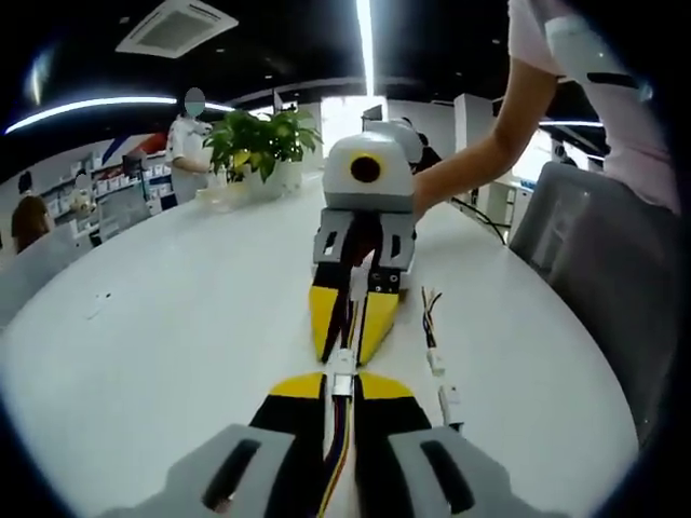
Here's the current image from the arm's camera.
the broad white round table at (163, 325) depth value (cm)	16.3
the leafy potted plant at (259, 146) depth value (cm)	54.9
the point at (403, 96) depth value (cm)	432.2
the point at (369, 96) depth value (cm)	440.5
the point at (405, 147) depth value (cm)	17.2
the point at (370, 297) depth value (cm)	15.3
